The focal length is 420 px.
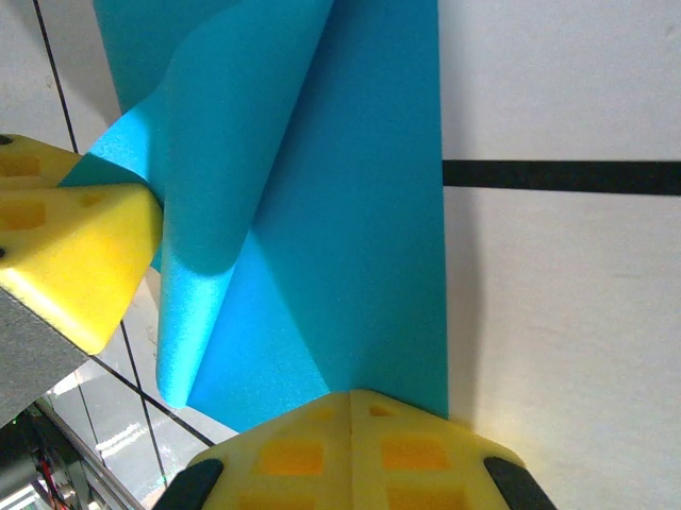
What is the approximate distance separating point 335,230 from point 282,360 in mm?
42

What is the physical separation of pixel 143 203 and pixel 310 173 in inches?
1.97

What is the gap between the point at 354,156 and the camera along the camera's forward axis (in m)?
0.072

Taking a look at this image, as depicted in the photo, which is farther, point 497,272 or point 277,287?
point 277,287

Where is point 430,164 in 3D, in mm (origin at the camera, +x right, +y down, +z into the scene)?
(14, -15, 64)

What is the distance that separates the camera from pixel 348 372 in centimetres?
9.1

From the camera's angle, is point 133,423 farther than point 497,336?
Yes

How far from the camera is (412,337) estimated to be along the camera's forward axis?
7.7 cm

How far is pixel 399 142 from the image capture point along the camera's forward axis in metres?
0.066

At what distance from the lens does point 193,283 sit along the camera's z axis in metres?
0.094

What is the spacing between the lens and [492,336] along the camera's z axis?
0.067 metres

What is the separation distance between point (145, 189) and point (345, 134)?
0.197 feet

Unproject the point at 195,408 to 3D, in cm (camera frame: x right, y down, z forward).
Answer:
(-5.2, 5.3, 14.9)

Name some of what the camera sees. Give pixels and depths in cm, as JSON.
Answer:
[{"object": "sheet", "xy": [362, 244], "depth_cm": 7.7}]

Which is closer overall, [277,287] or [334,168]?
[334,168]

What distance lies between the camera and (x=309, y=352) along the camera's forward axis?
9.7 cm

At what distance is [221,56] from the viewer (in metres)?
0.062
